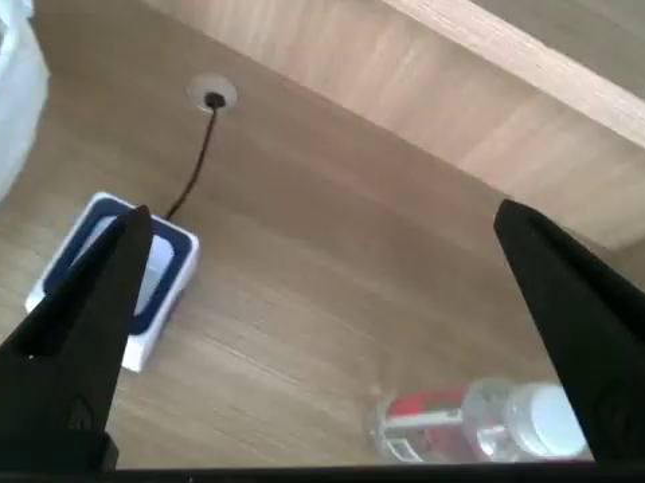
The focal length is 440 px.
Prompt: how far is it the point at <616, 287> to the point at <34, 230>
In metres, please.
Response: about 0.424 meters

Prompt: Quick check: how far is the point at <290, 247> from the point at <418, 79>? In metres, please.
Response: about 0.234 meters

Prompt: What's the camera depth reading for the point at <418, 79>? In metres, please.
Response: about 0.494 meters

Prompt: Tell me how far into the scene the point at <616, 287> sits, measured from the camera. In metres, please.
Response: about 0.090 meters

Prompt: The point at <290, 247> or the point at <34, 230>, which one's closer?
Response: the point at <34, 230>

Prompt: How far would I have to move to get from the point at <449, 285> to the point at <226, 30> in a straight line? In metres, please.
Response: about 0.403 meters

